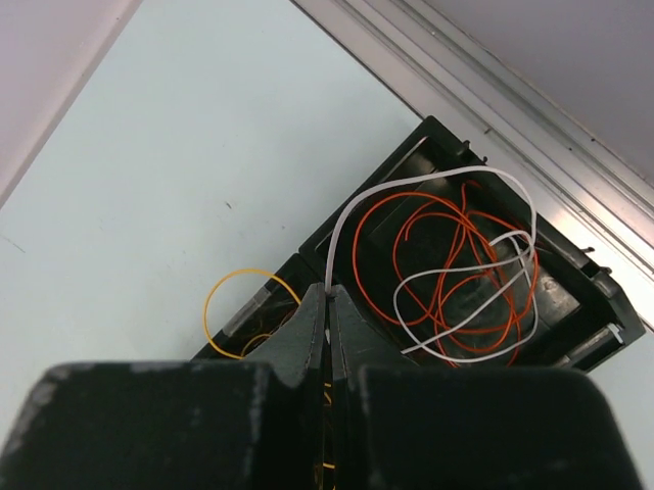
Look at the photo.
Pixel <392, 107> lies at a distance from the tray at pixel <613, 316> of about 21.8 cm.
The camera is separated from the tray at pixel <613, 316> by 22.2 cm.
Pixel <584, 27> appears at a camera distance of 22.1 cm.
